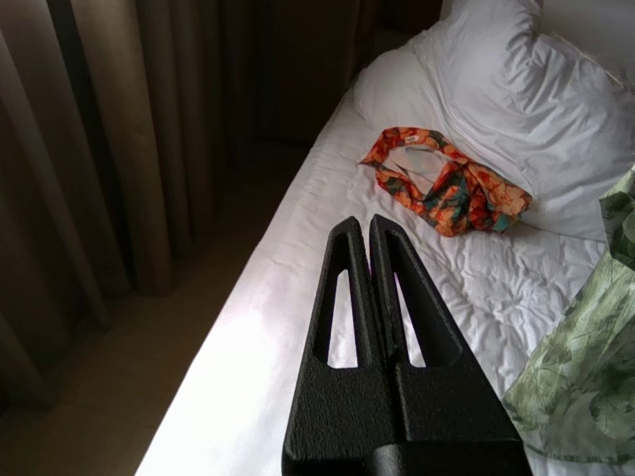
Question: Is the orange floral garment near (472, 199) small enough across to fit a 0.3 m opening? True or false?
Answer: true

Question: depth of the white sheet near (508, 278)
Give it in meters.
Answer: 1.031 m

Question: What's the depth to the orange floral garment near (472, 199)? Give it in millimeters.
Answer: 1091 mm

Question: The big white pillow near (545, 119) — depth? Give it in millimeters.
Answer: 1103 mm

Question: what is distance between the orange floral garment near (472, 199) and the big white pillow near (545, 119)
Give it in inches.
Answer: 10.9 in

